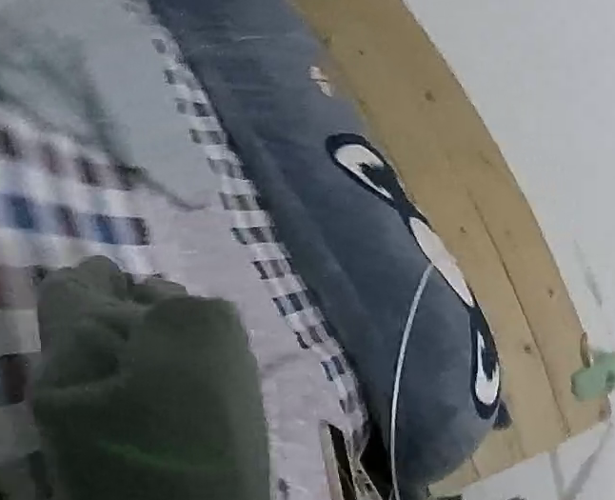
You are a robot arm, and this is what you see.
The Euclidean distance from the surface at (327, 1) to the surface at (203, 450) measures 47.2 in.
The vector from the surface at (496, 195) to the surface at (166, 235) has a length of 29.6 in.
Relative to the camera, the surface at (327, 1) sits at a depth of 44.9 in.
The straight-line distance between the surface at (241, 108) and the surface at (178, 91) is 4.3 in.
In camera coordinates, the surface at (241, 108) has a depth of 32.7 in.
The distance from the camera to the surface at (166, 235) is 19.3 in.
